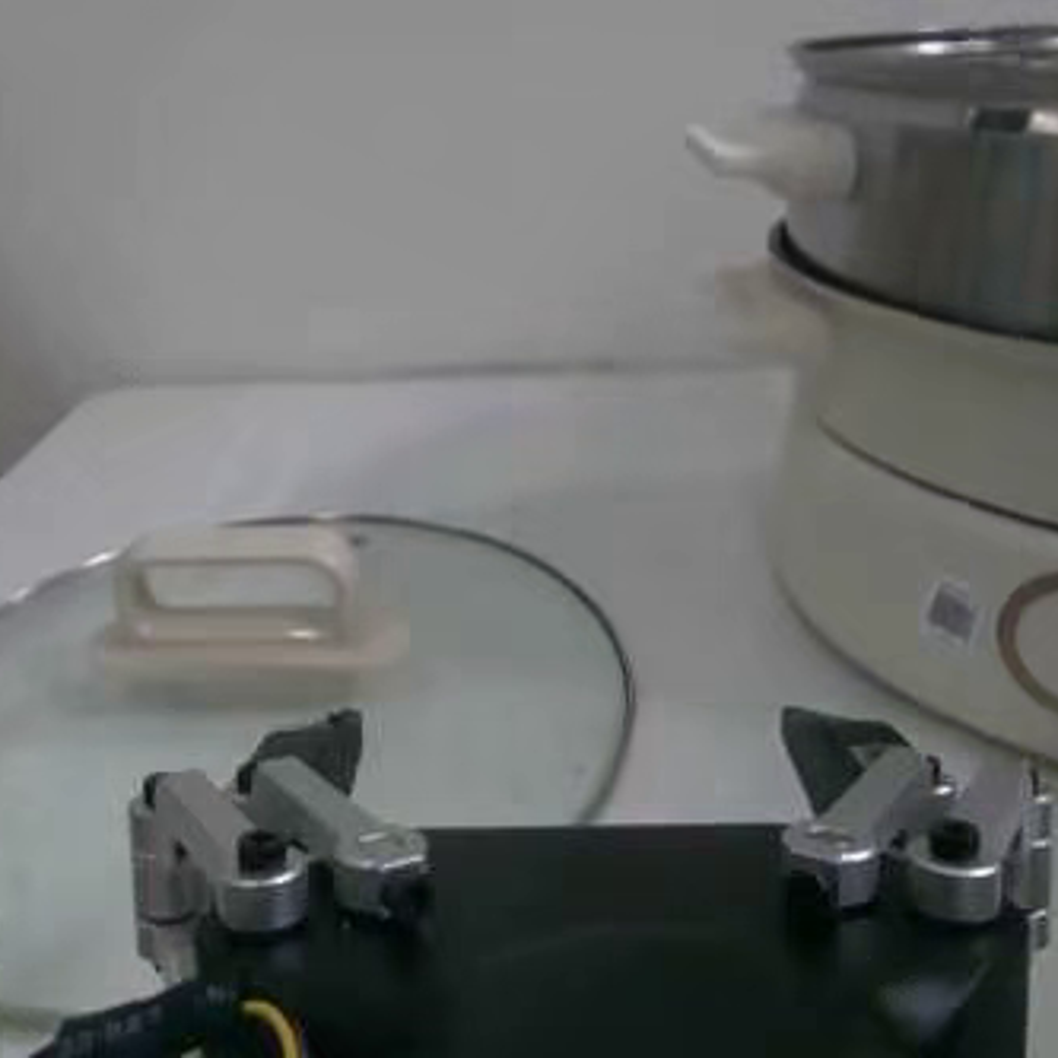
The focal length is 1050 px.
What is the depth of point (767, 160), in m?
0.34
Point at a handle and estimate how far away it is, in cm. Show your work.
Position in the image: (776, 147)
Opposite edges: (694, 154), (856, 154)
Apparent size = 856 - 694 = 162 px
True size: about 5.3 cm
Distance from the camera = focal length * true size / apparent size = 1050 * 5.3 / 162 = 34.4 cm
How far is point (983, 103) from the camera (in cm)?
28.3
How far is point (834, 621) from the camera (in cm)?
39.1
